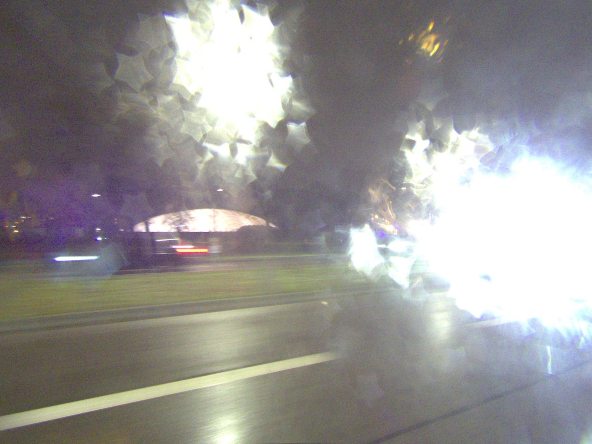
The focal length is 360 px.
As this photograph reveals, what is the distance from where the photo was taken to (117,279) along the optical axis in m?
8.71

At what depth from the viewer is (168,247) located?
47.8ft

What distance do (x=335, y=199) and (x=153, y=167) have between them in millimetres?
56443

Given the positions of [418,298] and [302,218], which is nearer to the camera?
[418,298]

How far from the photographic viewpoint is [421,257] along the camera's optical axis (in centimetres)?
1591

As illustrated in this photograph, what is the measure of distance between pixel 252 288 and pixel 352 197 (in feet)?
127

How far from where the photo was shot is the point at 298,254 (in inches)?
950

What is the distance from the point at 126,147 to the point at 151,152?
4.83 ft

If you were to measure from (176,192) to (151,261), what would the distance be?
28.2 feet

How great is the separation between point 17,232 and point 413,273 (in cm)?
5798

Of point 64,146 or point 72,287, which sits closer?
point 72,287

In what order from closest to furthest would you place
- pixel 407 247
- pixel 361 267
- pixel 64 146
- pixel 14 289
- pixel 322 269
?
pixel 14 289, pixel 322 269, pixel 361 267, pixel 64 146, pixel 407 247

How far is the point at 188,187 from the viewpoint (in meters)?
21.6

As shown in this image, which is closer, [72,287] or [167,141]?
[72,287]

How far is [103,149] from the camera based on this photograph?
20119 millimetres

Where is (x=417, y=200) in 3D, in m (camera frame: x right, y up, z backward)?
(11.51, 1.92, -34.46)

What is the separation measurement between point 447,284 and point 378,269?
2.34 metres

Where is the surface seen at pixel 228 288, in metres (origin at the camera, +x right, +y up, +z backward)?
(-1.39, -1.32, -7.49)

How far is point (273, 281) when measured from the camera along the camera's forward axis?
8.44 m

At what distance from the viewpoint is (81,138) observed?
20577 millimetres

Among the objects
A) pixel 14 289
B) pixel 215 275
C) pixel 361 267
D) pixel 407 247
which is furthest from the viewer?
pixel 407 247

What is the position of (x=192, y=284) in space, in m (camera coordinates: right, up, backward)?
(-2.28, -1.33, -8.05)

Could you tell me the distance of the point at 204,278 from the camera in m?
9.00
